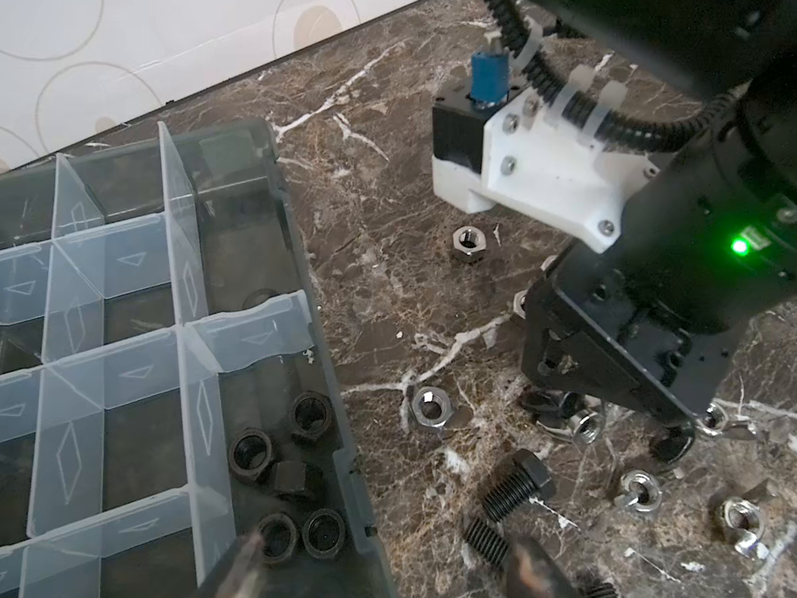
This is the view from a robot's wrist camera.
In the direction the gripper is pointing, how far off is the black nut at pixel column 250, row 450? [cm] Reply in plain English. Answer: The fingertips would draw level with the black nut at pixel column 250, row 450 after a forward move of 11.7 centimetres.
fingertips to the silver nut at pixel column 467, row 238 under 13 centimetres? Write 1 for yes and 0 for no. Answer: 0
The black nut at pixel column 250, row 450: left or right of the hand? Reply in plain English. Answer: The side of the gripper that the black nut at pixel column 250, row 450 is on is the left.
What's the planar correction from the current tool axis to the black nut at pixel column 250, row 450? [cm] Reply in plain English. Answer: Aligning the claw with the black nut at pixel column 250, row 450 in the gripper's frame takes 6.9 centimetres to the left and 8.4 centimetres down.
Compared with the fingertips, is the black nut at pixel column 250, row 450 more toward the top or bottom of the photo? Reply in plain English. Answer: The black nut at pixel column 250, row 450 is nearer the top of the photo than the fingertips.
